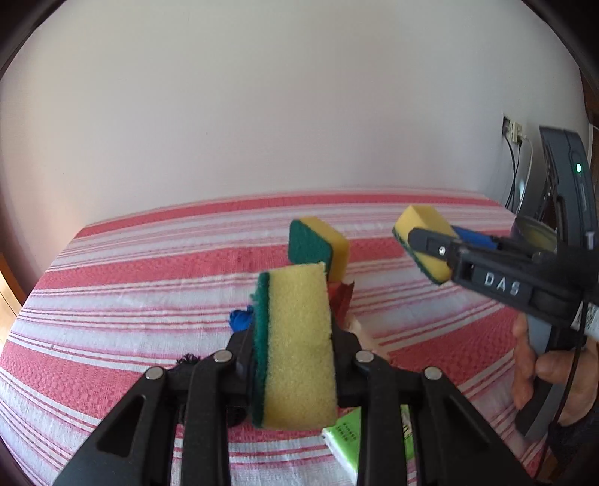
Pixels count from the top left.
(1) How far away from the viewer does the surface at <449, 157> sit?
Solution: 482 millimetres
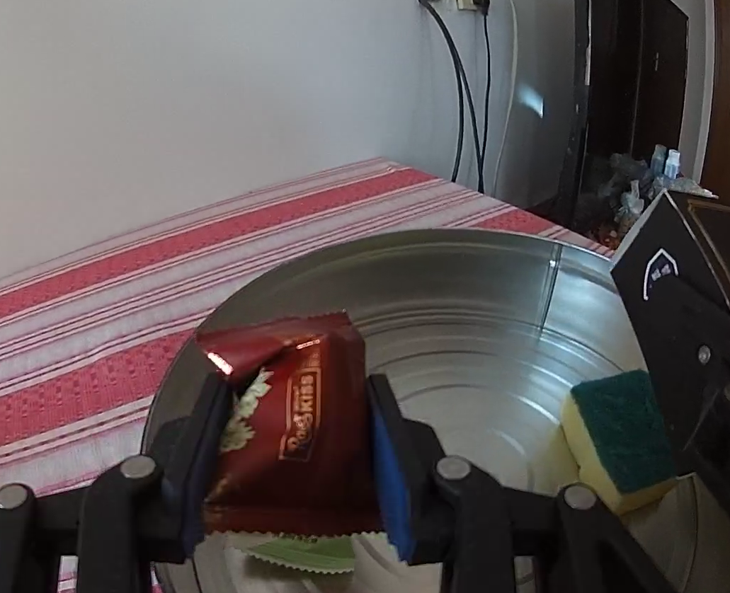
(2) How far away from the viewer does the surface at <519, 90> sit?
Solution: 750 millimetres
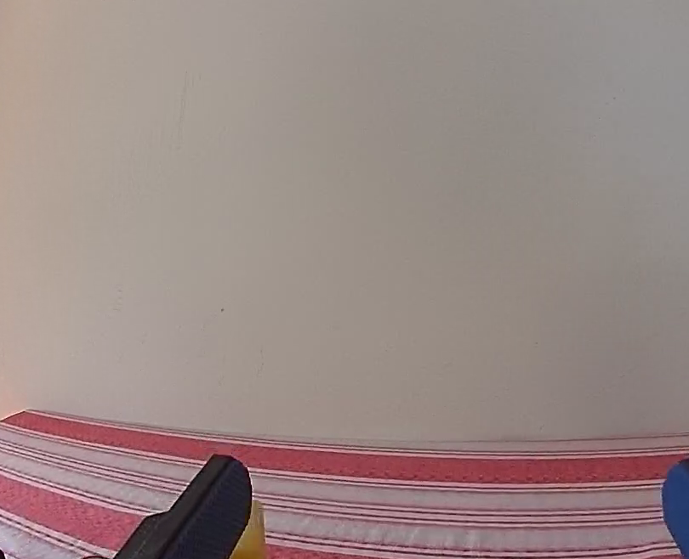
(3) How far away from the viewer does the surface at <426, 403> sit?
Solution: 512 millimetres
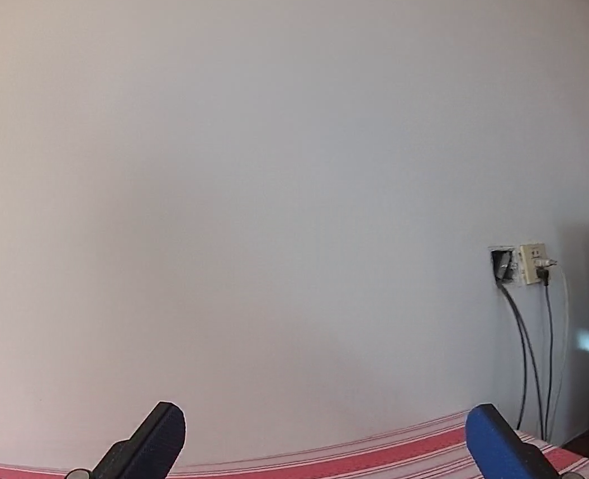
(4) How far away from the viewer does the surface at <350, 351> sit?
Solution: 520 millimetres
